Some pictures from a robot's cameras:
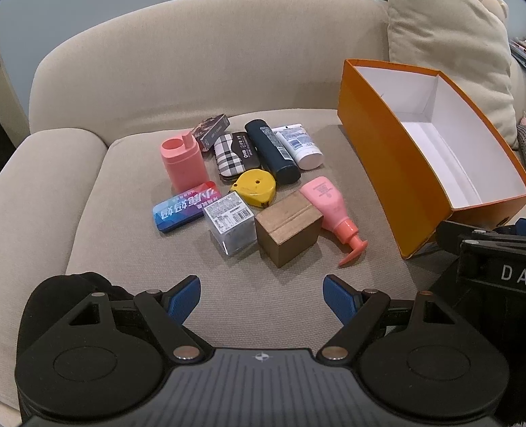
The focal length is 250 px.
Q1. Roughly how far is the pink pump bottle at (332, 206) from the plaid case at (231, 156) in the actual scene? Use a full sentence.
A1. The pink pump bottle at (332, 206) and the plaid case at (231, 156) are 6.3 in apart.

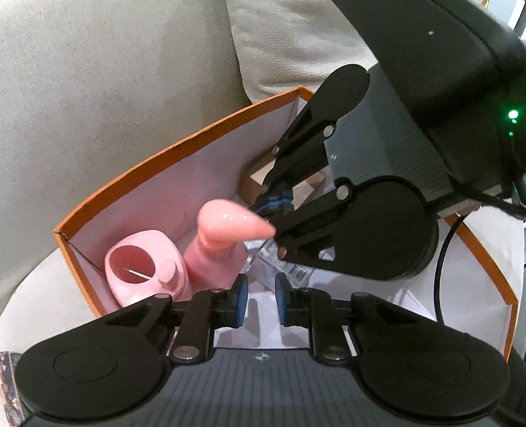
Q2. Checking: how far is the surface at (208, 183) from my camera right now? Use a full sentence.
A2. From the lens, the surface at (208, 183) is about 7.7 in away.

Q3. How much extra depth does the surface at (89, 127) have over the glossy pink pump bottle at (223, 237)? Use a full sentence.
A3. The surface at (89, 127) sits deeper in the scene than the glossy pink pump bottle at (223, 237), by 2.3 in.

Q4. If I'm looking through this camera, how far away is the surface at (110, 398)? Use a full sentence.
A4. Seen from the camera, the surface at (110, 398) lies at a depth of 1.4 in.

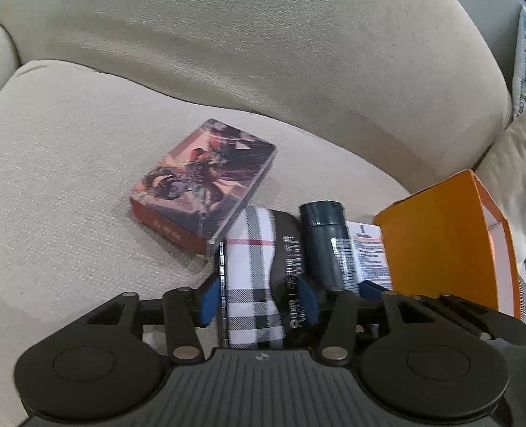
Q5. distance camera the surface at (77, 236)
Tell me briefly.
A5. The surface at (77, 236) sits 4.7 in from the camera.

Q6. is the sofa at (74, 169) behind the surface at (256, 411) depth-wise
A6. Yes

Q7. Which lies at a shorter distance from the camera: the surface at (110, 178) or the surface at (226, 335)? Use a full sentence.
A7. In the comparison between the surface at (110, 178) and the surface at (226, 335), the closer to the camera is the surface at (226, 335).

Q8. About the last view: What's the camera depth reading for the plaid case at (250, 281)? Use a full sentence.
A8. The plaid case at (250, 281) appears at a camera distance of 5.3 in.

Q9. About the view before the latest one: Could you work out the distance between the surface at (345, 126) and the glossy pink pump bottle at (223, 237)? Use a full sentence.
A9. The direct distance between the surface at (345, 126) and the glossy pink pump bottle at (223, 237) works out to 3.4 in.

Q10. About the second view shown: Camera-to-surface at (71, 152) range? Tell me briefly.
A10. The surface at (71, 152) sits 7.5 in from the camera.

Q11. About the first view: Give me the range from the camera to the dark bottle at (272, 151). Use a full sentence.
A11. From the lens, the dark bottle at (272, 151) is about 13.0 in away.

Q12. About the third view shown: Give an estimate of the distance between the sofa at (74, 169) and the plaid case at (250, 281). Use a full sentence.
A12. Measured point to point, the sofa at (74, 169) and the plaid case at (250, 281) are 5.4 in apart.

